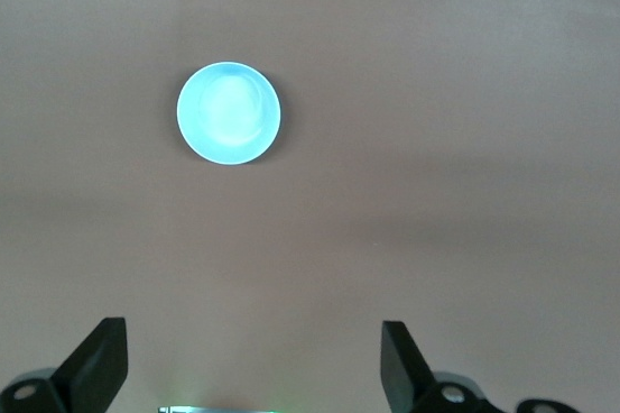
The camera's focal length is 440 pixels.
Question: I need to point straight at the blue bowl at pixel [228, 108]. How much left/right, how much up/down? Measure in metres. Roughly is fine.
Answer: Left 0.06 meters, up 0.09 meters

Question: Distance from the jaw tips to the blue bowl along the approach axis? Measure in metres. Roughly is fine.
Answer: 0.39 meters

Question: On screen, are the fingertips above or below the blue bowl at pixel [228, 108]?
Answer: Below

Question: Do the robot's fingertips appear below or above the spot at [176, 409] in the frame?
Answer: Above

